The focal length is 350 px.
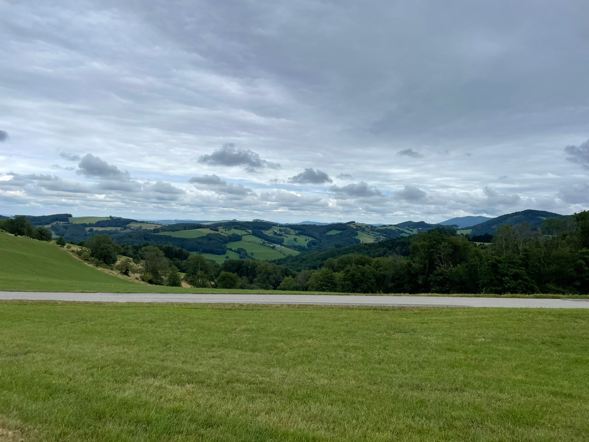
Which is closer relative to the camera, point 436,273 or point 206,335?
point 206,335

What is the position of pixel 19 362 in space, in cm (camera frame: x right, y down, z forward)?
(-614, 316, 784)

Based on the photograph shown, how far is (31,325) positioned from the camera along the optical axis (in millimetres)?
13203

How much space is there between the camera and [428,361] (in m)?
9.21

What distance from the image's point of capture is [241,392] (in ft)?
21.7

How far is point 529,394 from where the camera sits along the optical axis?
6.72m

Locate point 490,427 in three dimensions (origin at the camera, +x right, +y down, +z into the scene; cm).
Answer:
(295, 311, 528)

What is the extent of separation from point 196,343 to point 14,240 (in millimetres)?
82815

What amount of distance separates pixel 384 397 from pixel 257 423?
2.64 metres

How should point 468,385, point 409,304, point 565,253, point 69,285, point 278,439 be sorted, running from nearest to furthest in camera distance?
point 278,439, point 468,385, point 409,304, point 69,285, point 565,253

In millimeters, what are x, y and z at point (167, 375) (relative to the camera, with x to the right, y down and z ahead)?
(-2703, 3290, 7480)

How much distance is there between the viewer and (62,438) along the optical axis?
432cm

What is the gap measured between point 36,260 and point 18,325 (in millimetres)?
58899

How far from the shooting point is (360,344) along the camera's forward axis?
36.2 feet

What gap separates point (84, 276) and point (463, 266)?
61.6 meters

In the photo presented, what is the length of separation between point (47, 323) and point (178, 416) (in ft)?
39.0

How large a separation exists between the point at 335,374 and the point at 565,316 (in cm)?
1301

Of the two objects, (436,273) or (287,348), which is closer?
(287,348)

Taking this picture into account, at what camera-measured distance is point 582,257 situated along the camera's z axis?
1634 inches

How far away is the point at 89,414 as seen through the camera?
5.09 meters

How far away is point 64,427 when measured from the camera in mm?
4621

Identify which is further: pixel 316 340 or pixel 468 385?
pixel 316 340

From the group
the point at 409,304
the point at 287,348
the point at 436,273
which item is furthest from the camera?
the point at 436,273
